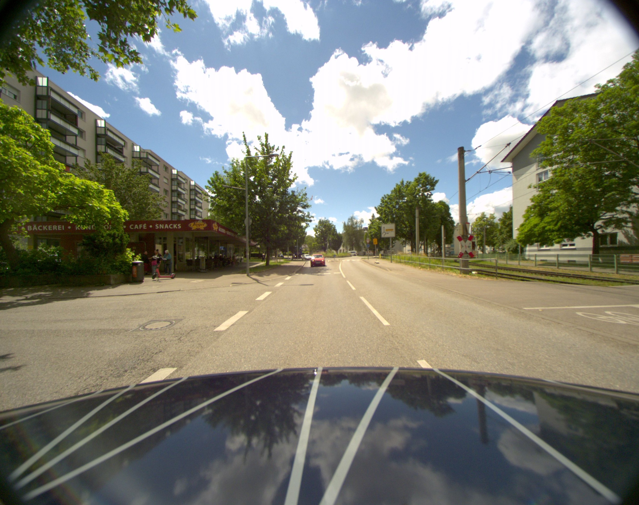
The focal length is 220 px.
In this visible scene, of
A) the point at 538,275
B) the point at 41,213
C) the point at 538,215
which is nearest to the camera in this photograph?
the point at 41,213

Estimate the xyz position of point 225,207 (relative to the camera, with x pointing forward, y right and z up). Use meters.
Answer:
(23.05, -9.78, 4.93)

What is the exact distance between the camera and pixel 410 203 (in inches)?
1399

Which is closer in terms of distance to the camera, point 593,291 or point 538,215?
point 593,291

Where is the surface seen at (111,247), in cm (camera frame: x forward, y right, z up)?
(1084, -1012, 37)

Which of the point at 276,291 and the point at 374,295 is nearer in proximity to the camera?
the point at 374,295

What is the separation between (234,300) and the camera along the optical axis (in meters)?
8.17

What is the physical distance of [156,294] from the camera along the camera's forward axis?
372 inches

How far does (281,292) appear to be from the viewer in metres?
9.78

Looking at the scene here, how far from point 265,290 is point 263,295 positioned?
1.36 metres

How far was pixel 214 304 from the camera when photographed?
7.56 meters

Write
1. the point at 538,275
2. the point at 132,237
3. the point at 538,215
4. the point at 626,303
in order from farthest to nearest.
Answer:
the point at 538,215
the point at 132,237
the point at 538,275
the point at 626,303

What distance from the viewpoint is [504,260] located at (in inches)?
972

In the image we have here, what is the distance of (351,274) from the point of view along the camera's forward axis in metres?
16.1

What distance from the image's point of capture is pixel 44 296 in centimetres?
888

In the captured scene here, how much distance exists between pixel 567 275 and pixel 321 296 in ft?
52.1

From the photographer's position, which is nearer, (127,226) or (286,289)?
(286,289)

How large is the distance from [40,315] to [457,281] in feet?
51.2

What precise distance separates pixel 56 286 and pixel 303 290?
1184 centimetres

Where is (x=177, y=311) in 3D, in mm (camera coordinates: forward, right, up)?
(6773, -4335, -1694)

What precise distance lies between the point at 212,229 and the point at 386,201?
30461 mm

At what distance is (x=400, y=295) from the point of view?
27.0ft

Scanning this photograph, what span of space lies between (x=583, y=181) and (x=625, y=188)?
4582 millimetres
